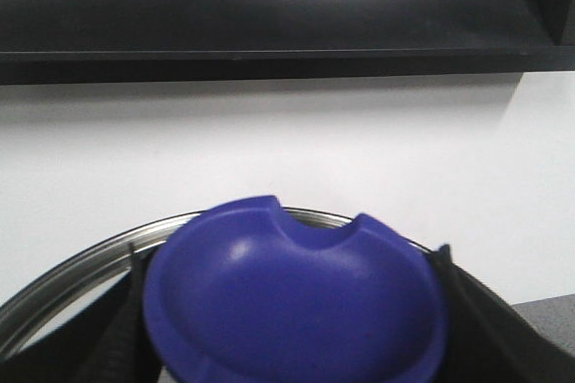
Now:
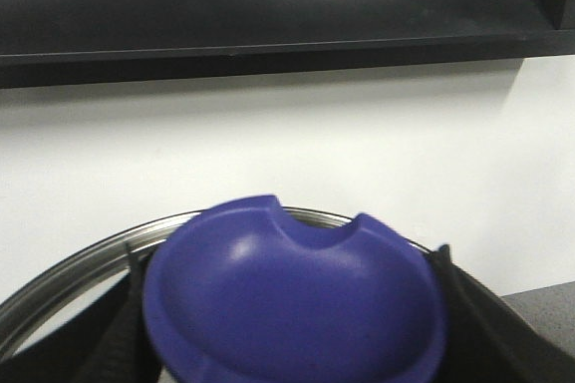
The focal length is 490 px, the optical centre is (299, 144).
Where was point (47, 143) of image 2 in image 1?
[45, 141]
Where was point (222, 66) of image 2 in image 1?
[225, 70]
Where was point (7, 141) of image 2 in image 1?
[5, 137]
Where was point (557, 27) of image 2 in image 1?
[558, 43]
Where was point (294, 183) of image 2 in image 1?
[291, 188]
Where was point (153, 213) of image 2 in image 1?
[154, 214]
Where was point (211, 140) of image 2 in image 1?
[210, 143]
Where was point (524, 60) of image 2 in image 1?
[524, 74]
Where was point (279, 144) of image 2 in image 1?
[278, 149]
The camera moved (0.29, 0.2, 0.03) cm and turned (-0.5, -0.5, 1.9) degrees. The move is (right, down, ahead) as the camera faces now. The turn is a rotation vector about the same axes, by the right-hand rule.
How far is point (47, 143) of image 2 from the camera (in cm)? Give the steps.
Same point in image 1: (45, 141)
Lens distortion: small
Without the rotation = (45, 141) rotated by (0.5, 0.5, -1.9) degrees = (50, 145)
Parallax in x = 50 − 47 = 3 px, too small to triangulate
Depth ≈ 39.8 cm
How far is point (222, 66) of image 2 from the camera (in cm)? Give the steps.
Same point in image 1: (225, 70)
Lens distortion: small
Without the rotation = (225, 70) rotated by (0.5, 0.5, -1.9) degrees = (227, 68)
Parallax in x = 227 − 222 = 5 px, too small to triangulate
Depth ≈ 35.4 cm
